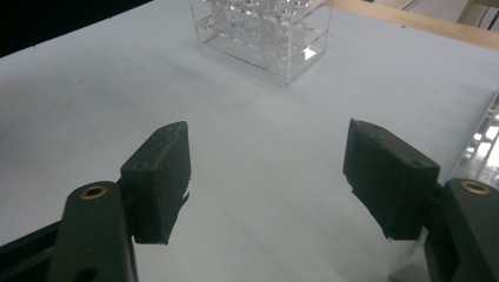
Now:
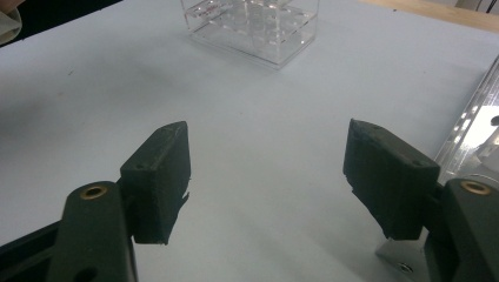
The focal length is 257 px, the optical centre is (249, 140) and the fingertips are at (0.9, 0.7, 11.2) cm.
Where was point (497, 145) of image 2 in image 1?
out of view
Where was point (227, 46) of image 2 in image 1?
[237, 58]
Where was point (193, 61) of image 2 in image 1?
[203, 73]
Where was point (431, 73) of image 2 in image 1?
[441, 92]
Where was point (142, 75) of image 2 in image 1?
[151, 85]
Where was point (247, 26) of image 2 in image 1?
[258, 40]
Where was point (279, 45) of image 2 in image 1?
[290, 60]
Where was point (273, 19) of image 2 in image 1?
[284, 33]
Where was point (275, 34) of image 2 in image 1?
[287, 49]
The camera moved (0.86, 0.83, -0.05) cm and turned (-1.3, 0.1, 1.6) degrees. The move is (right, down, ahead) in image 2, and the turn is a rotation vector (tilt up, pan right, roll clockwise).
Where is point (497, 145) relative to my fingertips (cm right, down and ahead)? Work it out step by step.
In image 1: out of view, so can't triangulate
Depth by eye ≈ 13.8 cm
Right of the camera ≈ 13.5 cm
Down from the camera ≈ 0.2 cm
Offset = (right, down, depth) - fingertips = (13.5, 0.2, 13.8) - (0.9, 0.7, 11.2) = (12.6, -0.5, 2.6) cm
Between the fingers? no
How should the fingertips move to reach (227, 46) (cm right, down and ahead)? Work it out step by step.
In image 1: (237, 58)
Lens distortion: small
With the camera's turn undone = (237, 58) rotated by (1.3, -0.1, -1.6) degrees = (234, 52)
Parallax in x = 234 - 227 = 7 px, too small to triangulate
Depth by eye ≈ 33.0 cm
Right of the camera = (x - centre x) · depth / focal length = (227 - 249) · 33.0 / 257 = -2.8 cm
Down from the camera = (y - centre y) · depth / focal length = (46 - 140) · 33.0 / 257 = -12.1 cm
Offset = (right, down, depth) - fingertips = (-2.8, -12.1, 33.0) - (0.9, 0.7, 11.2) = (-3.7, -12.8, 21.8) cm
Between the fingers? no
